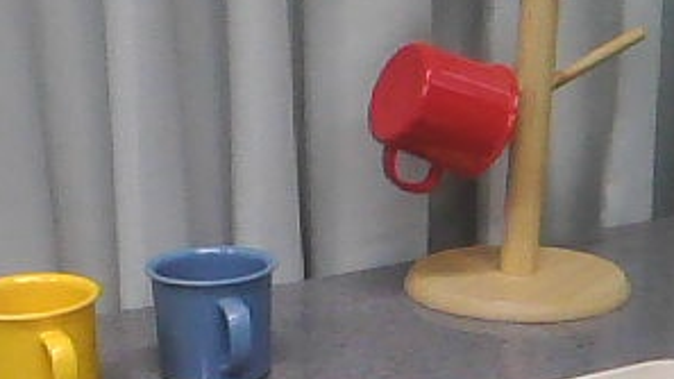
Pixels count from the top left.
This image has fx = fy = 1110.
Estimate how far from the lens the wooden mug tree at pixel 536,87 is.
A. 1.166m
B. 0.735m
B
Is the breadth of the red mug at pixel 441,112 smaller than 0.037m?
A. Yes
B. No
B
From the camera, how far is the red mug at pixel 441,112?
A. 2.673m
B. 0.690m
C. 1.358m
B
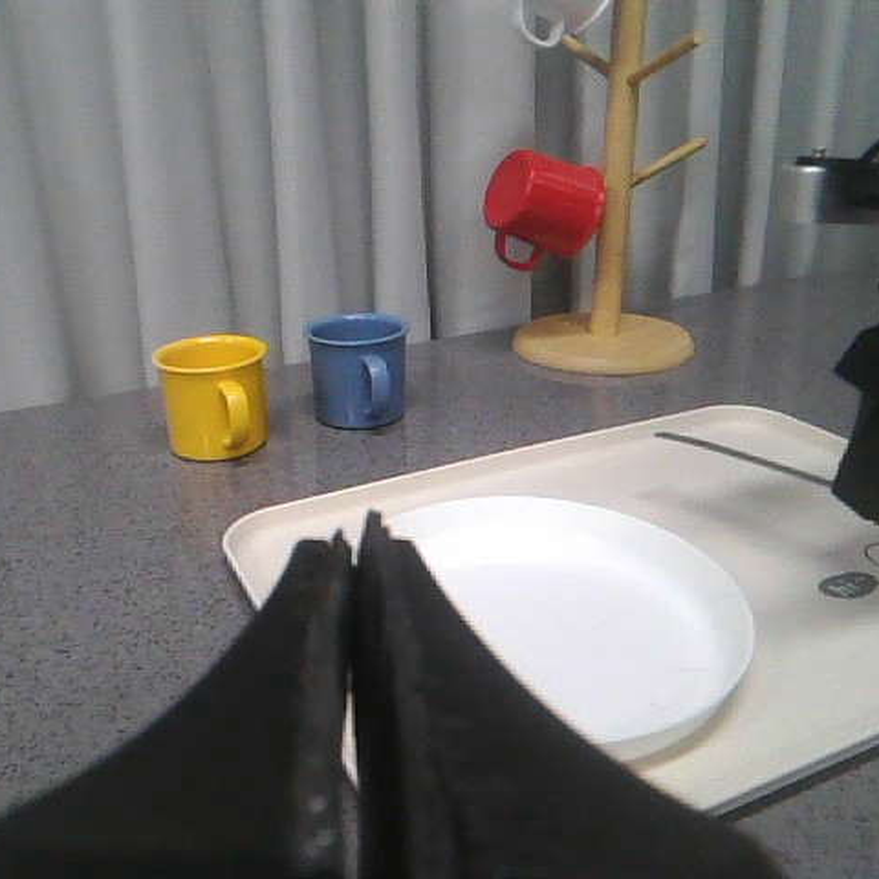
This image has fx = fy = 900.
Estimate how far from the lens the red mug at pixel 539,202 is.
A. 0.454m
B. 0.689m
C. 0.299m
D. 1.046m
B
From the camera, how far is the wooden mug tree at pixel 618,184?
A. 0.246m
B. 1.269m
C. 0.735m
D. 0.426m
C
